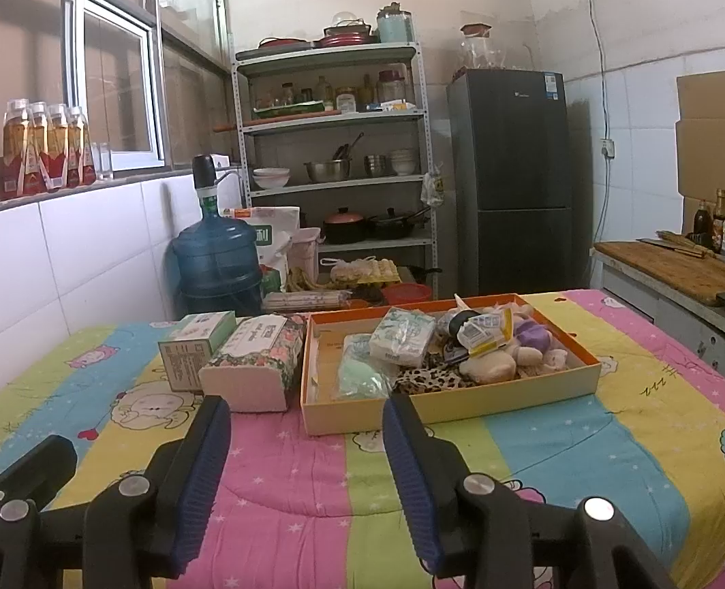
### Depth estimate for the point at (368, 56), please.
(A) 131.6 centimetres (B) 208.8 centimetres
(B) 208.8 centimetres

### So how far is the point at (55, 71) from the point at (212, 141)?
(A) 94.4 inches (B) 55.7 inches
(B) 55.7 inches

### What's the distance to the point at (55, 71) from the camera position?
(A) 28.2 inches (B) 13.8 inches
(A) 28.2 inches

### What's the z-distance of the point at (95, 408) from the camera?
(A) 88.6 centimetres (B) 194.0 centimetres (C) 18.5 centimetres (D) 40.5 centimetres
(D) 40.5 centimetres

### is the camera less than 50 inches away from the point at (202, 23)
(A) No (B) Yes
(A) No

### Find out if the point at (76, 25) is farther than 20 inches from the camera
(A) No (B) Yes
(B) Yes

